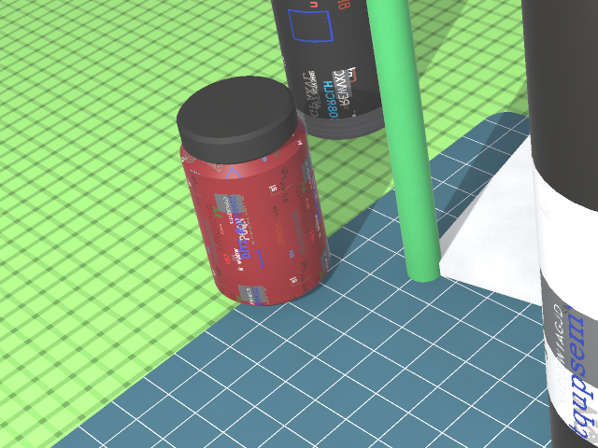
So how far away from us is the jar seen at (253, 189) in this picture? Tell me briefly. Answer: Estimated at 59.2 cm.
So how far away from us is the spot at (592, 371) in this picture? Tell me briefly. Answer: Estimated at 46.3 cm.
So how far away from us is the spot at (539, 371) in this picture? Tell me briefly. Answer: Estimated at 57.8 cm.
